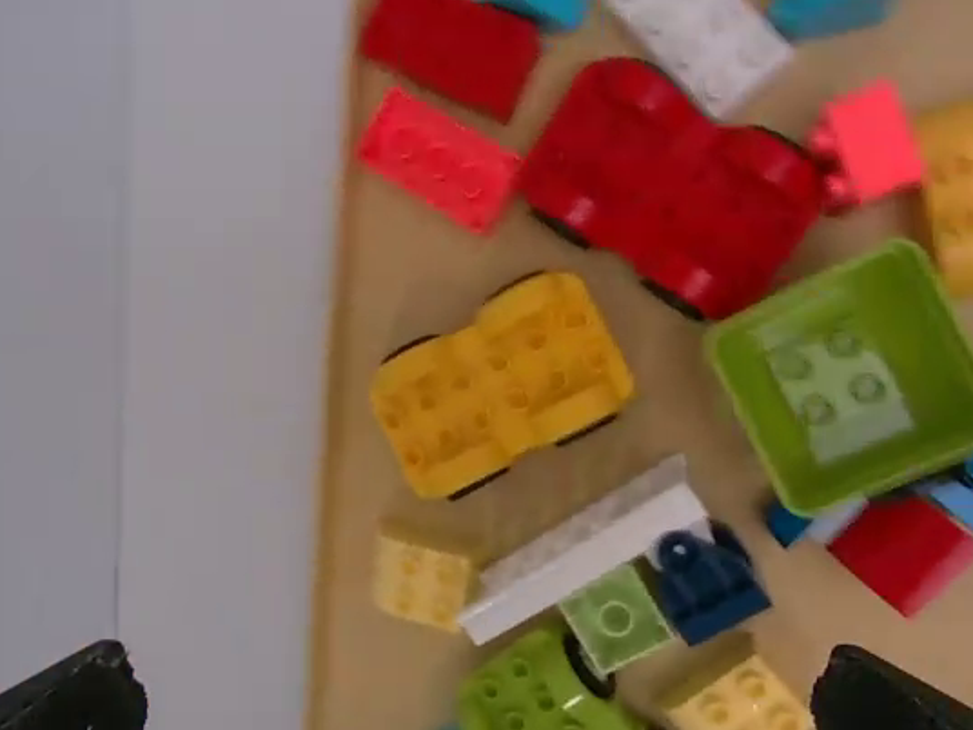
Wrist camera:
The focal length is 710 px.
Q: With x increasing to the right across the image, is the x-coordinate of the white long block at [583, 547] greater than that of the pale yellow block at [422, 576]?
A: yes
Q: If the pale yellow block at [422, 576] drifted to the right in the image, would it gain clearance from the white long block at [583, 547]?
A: no
